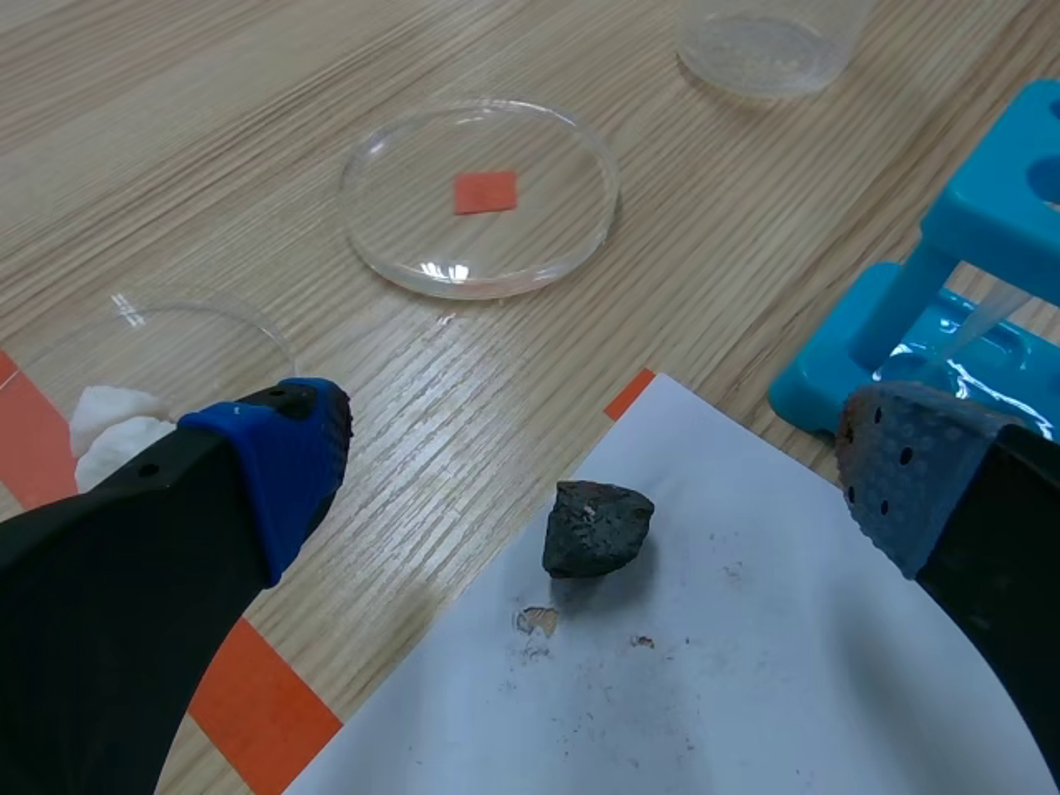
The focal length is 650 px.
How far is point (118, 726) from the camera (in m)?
0.069
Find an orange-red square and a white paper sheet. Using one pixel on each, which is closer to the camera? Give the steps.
Orange-red square: at (487, 191), depth ≈ 21.9 cm
White paper sheet: at (804, 669), depth ≈ 13.9 cm
Compare the depths: 13.9 < 21.9
Closer to the camera: white paper sheet
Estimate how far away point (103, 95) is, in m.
0.252
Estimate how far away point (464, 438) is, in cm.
17.1
